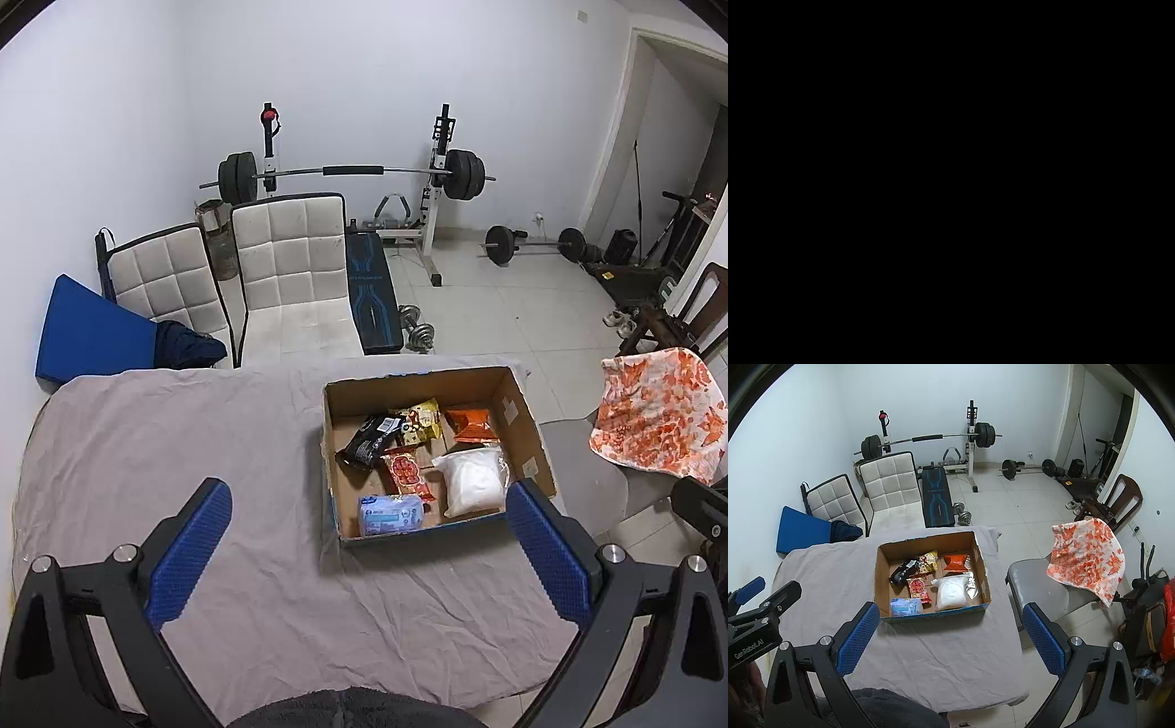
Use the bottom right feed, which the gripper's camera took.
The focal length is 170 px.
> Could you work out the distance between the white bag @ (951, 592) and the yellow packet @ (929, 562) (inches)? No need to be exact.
6 in.
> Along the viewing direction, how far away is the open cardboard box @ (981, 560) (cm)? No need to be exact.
53 cm.
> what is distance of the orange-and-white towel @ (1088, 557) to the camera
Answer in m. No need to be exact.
0.70 m.
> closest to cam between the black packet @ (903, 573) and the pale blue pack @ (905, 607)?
The pale blue pack.
